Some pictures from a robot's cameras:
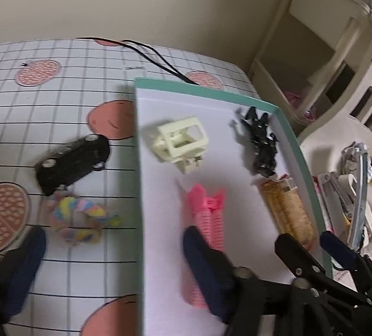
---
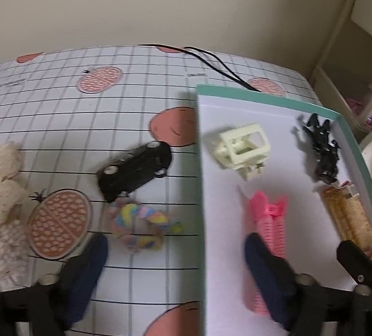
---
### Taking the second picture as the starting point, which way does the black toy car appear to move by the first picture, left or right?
left

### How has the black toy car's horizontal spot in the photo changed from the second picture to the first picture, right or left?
left

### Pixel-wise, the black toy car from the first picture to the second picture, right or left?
right

